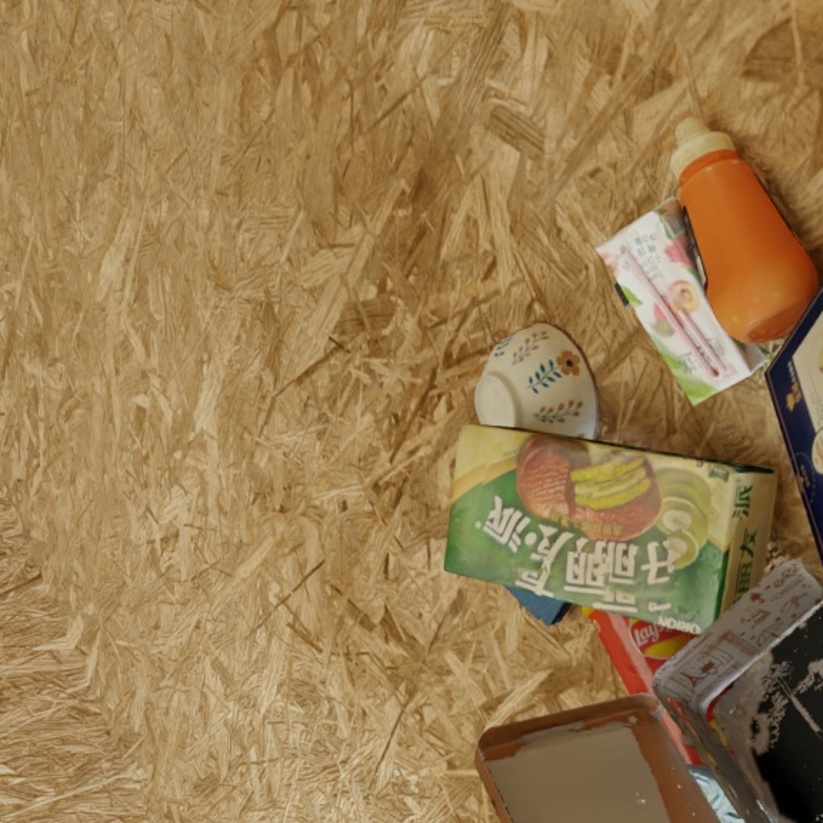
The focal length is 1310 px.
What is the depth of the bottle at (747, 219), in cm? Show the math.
Edges: (675, 129), (800, 321)
True span ≈ 14.0 cm
Span in pixels = √((800 - 675)² + (321 - 129)²) = 229 px
Distance from the camera = focal length × true span / span in pixels = 1310 × 14.0 / 229 = 80.1 cm
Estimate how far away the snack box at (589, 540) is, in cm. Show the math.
Edges: (450, 504), (766, 557)
True span ≈ 22.5 cm
Span in pixels = √((766 - 450)² + (557 - 504)²) = 320 px
Distance from the camera = focal length × true span / span in pixels = 1310 × 22.5 / 320 = 92.1 cm
